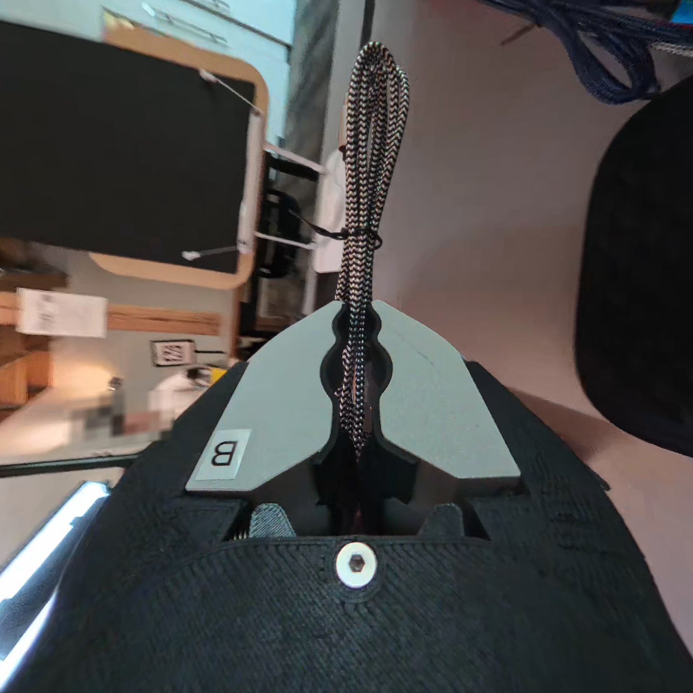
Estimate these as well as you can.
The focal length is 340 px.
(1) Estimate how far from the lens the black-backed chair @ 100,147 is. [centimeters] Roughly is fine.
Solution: Around 49 centimeters.
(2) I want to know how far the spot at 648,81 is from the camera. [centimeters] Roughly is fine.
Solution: Looks like 16 centimeters.
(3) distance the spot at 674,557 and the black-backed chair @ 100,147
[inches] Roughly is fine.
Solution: Around 28 inches.
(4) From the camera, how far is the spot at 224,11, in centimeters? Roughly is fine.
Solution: The depth is 389 centimeters.
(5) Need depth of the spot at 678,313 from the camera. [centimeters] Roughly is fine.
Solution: Maybe 15 centimeters.
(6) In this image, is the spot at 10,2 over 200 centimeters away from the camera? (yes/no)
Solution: Yes
